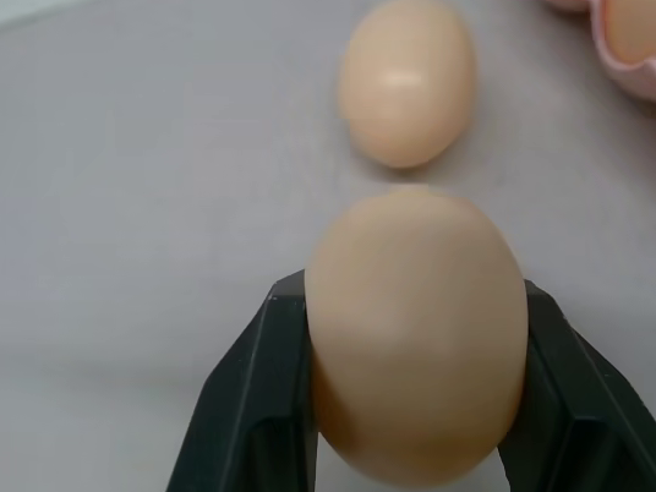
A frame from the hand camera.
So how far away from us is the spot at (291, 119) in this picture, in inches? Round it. 6
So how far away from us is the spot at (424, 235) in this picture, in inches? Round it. 3
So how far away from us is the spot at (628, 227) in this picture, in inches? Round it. 5
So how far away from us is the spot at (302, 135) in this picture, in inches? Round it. 6
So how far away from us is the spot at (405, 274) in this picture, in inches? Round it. 3
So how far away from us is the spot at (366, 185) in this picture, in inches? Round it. 5
